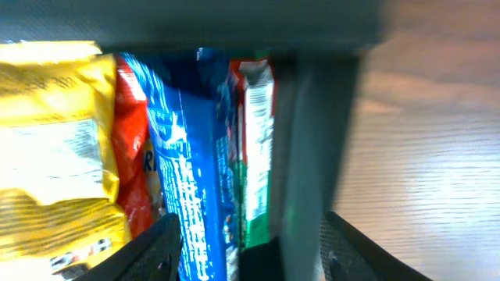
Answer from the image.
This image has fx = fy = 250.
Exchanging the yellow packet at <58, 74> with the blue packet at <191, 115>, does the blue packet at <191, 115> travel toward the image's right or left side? left
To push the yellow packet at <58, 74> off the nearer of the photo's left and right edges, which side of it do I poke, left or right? right
